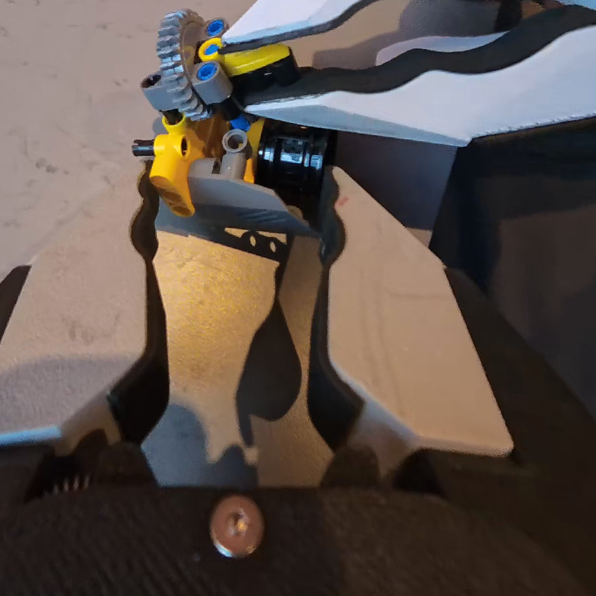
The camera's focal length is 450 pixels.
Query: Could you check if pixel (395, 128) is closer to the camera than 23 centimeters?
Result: Yep.
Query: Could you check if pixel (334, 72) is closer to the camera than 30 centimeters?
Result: Yep.
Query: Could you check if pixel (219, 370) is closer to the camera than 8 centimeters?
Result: Nope.
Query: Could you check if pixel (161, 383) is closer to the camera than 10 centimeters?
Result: Yep.
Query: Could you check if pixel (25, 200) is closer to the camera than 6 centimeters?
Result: Nope.
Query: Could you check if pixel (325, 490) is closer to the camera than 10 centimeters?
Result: Yep.
